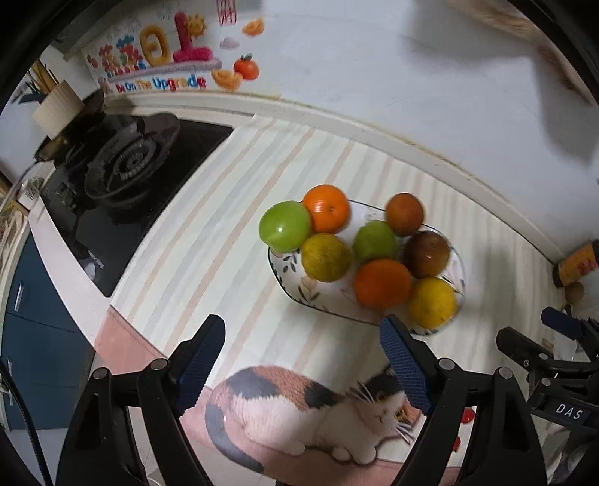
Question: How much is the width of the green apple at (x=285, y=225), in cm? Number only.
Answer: 5.9

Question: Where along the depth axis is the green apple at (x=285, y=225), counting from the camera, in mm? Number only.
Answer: 242

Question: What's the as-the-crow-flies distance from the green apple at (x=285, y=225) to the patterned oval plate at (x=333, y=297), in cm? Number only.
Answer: 10.5

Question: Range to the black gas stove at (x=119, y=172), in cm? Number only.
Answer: 34.1

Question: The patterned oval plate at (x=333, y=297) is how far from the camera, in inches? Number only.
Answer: 10.8

